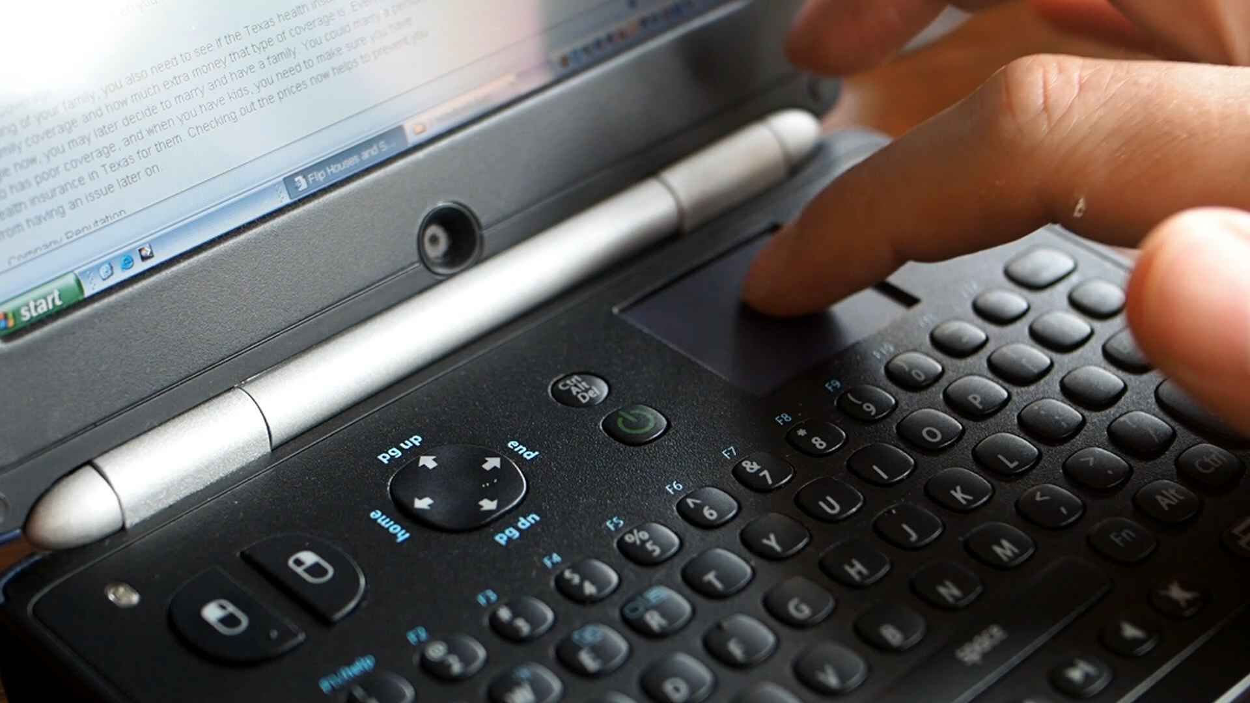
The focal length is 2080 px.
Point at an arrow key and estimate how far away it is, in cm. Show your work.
Pixel: (458, 487)
Endpoints: (390, 492), (524, 483)
Size in pixels = sqrt((524 - 390)^2 + (492 - 483)^2) = 134 px
Physical size: about 1.7 cm
Distance from the camera = focal length * physical size / size in pixels = 2080 * 1.7 / 134 = 26.4 cm
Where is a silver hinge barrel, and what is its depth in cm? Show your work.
Pixel: (411, 335)
Endpoints: (30, 536), (818, 123)
Size in pixels = sqrt((818 - 30)^2 + (536 - 123)^2) = 890 px
Physical size: about 12.2 cm
Distance from the camera = focal length * physical size / size in pixels = 2080 * 12.2 / 890 = 28.5 cm
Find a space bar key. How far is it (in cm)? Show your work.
Pixel: (1005, 634)
Endpoints: (890, 700), (1100, 572)
Size in pixels = sqrt((1100 - 890)^2 + (700 - 572)^2) = 246 px
Physical size: about 2.9 cm
Distance from the camera = focal length * physical size / size in pixels = 2080 * 2.9 / 246 = 24.5 cm
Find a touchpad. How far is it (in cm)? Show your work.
Pixel: (754, 334)
Endpoints: (622, 314), (914, 304)
Size in pixels = sqrt((914 - 622)^2 + (314 - 304)^2) = 292 px
Physical size: about 4.2 cm
Distance from the camera = focal length * physical size / size in pixels = 2080 * 4.2 / 292 = 29.9 cm
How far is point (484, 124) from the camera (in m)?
0.293
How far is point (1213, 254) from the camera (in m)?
0.232
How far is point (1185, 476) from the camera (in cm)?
26.3
